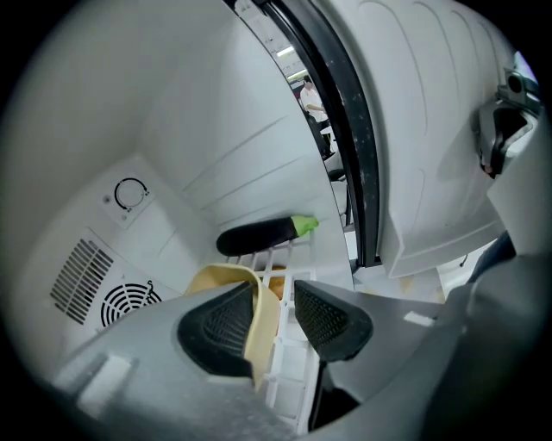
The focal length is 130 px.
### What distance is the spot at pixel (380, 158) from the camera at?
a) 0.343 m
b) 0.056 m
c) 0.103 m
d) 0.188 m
c)

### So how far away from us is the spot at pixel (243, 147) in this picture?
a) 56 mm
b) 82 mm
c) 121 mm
c)

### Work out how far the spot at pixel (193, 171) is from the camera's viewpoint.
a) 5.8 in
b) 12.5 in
a)

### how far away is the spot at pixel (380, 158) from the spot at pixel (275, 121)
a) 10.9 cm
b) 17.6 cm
a)

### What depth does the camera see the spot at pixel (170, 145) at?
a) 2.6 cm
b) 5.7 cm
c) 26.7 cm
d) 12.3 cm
d)

